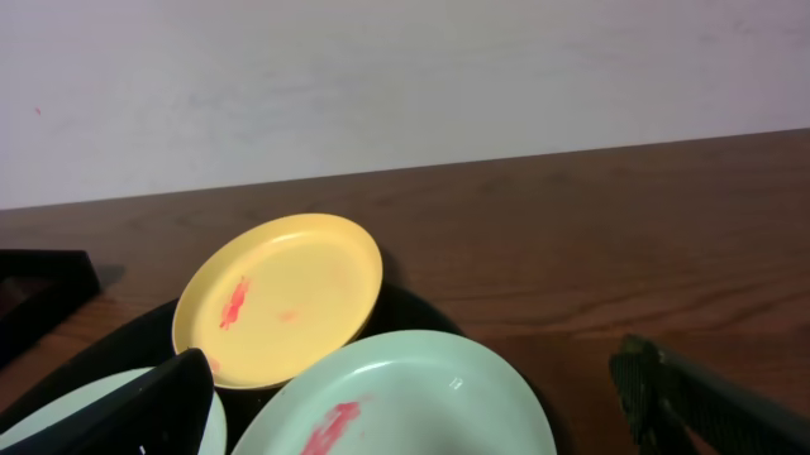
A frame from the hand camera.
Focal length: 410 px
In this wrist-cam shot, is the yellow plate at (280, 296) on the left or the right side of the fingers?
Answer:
Left.
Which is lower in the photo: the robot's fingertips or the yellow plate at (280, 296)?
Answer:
The robot's fingertips.
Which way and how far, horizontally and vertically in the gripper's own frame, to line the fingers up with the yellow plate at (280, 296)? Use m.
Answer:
Left 0.11 metres; down 0.14 metres.
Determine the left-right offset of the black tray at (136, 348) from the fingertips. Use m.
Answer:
Left 0.24 metres.
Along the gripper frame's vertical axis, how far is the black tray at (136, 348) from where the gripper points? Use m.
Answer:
Down 0.18 metres.
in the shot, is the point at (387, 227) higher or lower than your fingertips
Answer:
Higher.
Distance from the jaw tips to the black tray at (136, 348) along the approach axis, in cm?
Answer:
21 centimetres.
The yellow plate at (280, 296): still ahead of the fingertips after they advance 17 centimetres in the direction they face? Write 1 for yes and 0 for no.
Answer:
1
